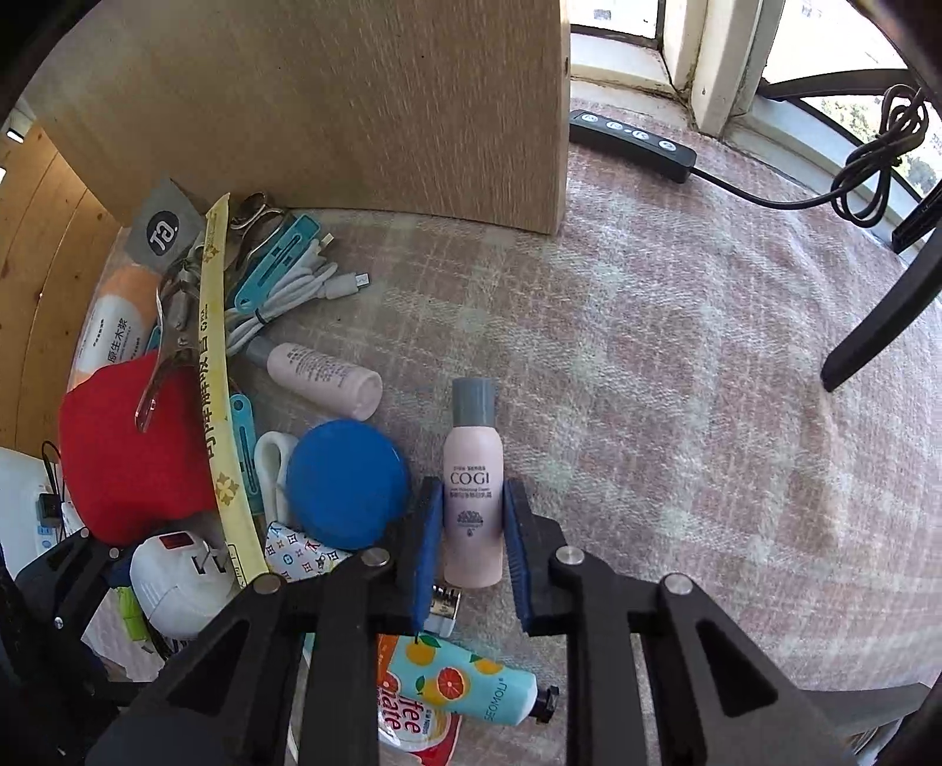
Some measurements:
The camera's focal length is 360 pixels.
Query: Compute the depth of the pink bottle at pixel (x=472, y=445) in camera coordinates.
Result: Estimated at 11.6 cm.
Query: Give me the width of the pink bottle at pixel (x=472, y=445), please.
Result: Roughly 1.9 cm.
